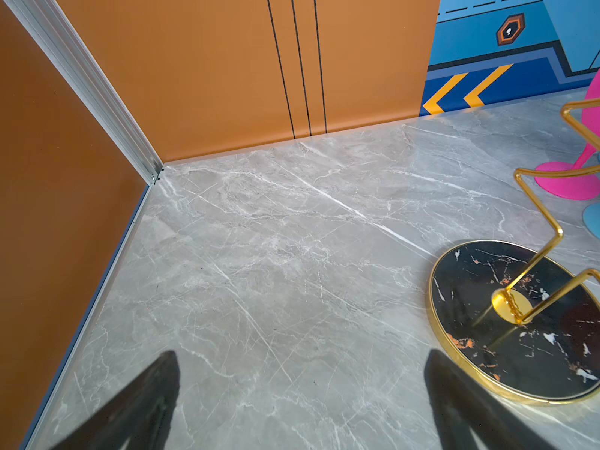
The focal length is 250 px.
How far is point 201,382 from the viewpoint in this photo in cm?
28.4

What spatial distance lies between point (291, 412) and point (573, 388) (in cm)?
24.6

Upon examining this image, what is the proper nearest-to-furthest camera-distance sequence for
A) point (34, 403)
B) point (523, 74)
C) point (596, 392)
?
point (596, 392) < point (34, 403) < point (523, 74)

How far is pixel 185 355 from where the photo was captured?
0.305 meters

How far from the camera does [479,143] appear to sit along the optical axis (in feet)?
1.429

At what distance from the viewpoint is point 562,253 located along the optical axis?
0.300 metres

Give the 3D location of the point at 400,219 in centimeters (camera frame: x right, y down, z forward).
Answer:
(14.7, -0.8, 36.9)

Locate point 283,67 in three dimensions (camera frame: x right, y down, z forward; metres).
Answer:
(-0.030, -0.276, 0.467)

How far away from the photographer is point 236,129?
554 millimetres

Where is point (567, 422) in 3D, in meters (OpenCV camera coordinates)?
(0.228, 0.157, 0.215)

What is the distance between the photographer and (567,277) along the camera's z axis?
0.864 ft

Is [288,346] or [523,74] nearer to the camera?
[288,346]

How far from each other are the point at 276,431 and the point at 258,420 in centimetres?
2.0

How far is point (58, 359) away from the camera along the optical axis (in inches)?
13.76

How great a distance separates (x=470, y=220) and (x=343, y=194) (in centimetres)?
18.4

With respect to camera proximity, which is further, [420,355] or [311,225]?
[311,225]

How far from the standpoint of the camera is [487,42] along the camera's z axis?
17.74 inches

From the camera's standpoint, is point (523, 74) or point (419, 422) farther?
point (523, 74)

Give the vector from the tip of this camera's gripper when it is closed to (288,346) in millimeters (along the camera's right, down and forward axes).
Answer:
(-14, 80, 195)

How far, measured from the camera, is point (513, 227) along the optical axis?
12.98 inches

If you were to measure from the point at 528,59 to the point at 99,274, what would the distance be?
2.827 feet

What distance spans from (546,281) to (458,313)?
0.331 ft

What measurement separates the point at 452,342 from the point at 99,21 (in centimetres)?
65.0

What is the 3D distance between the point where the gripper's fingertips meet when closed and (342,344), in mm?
207

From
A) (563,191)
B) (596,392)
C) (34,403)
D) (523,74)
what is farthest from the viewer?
(523,74)

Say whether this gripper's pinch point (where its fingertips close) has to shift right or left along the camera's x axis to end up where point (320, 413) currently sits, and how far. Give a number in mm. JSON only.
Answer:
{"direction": "right", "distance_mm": 20}

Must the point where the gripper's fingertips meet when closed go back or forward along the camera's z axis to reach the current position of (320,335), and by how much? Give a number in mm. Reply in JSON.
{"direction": "forward", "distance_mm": 197}
